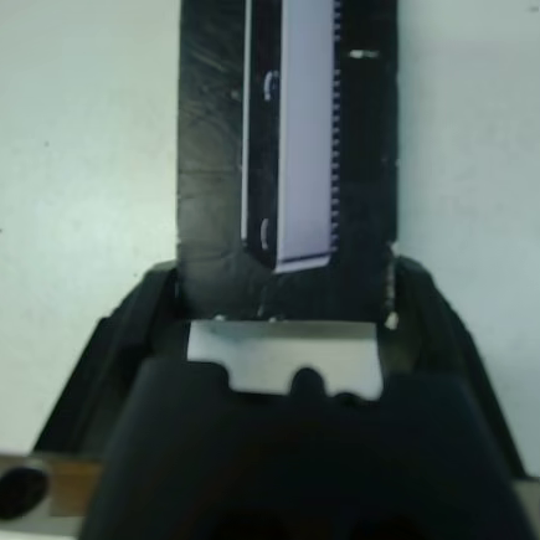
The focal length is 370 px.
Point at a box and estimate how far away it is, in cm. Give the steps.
Position in the image: (288, 160)
Edge pixels: (178, 160), (396, 160)
Span in the image = 396 − 178 = 218 px
Real span ≈ 5.9 cm
Distance = focal length × real span ÷ span in the image = 370 × 5.9 ÷ 218 = 10.0 cm
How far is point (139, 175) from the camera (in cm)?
12.8
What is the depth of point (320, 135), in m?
0.098
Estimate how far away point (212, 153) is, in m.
0.098
